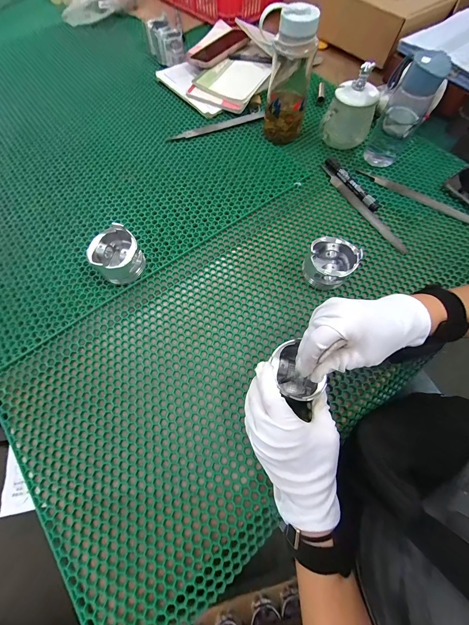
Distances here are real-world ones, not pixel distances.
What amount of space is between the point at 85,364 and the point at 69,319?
0.077m

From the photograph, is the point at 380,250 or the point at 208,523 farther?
the point at 380,250

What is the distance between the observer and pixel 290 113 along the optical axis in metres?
0.469

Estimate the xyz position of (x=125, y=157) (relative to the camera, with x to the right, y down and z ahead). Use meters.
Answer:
(-0.223, -0.317, 0.492)

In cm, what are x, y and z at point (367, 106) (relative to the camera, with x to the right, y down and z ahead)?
(24.2, -37.4, 43.6)

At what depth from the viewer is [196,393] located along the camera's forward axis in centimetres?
32.8

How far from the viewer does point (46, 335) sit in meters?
0.352

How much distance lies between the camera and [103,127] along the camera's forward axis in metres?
0.530

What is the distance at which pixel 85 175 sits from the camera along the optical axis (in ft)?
1.560

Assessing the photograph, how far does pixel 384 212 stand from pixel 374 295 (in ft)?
0.598

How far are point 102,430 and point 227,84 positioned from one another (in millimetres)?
767

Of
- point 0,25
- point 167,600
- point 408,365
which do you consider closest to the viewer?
point 167,600

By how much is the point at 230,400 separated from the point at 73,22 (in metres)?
1.112

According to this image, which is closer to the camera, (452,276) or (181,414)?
(181,414)

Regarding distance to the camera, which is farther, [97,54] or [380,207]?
[97,54]

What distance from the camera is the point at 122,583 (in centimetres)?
25.6

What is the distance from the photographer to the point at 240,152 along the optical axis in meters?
0.497

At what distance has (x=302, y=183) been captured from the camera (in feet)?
1.558

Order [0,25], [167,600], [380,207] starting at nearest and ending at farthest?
[167,600]
[380,207]
[0,25]

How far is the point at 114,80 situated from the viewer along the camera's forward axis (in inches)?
23.93

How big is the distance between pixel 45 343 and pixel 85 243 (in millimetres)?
176

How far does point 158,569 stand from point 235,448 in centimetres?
14.2

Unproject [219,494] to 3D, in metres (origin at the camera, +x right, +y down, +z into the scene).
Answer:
(-0.018, 0.216, 0.285)
